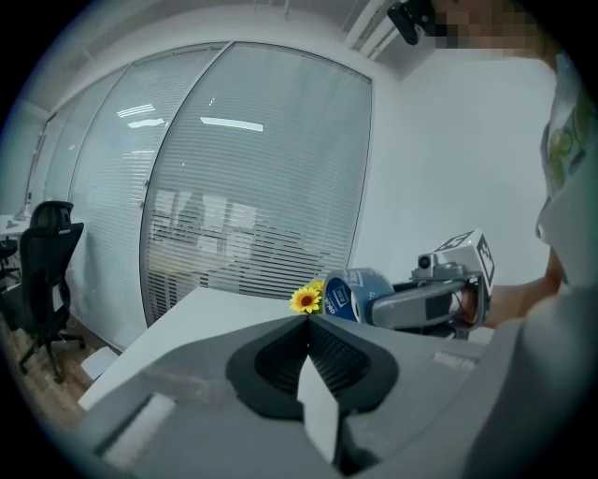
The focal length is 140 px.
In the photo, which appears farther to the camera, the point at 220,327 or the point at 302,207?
the point at 302,207

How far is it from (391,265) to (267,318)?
546mm

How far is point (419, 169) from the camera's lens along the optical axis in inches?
19.39

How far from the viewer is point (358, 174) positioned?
0.676m

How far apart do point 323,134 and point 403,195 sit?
0.494 metres

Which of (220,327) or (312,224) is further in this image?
(312,224)

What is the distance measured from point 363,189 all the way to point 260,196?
52.3cm

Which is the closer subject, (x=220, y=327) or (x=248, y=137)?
(x=220, y=327)

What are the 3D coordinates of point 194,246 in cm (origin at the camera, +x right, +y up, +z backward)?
(-47.6, -2.7, -54.5)

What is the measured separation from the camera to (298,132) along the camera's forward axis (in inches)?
23.31

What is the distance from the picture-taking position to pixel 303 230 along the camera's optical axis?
0.643m

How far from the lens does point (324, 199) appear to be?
650mm

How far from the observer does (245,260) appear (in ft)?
1.965

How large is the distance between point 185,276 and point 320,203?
0.732 metres

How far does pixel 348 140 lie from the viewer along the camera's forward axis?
647 mm

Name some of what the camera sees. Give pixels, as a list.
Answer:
- roll (353, 292)

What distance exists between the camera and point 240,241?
1.931 feet

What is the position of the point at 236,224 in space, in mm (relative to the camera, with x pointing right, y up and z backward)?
(-279, 68, -578)
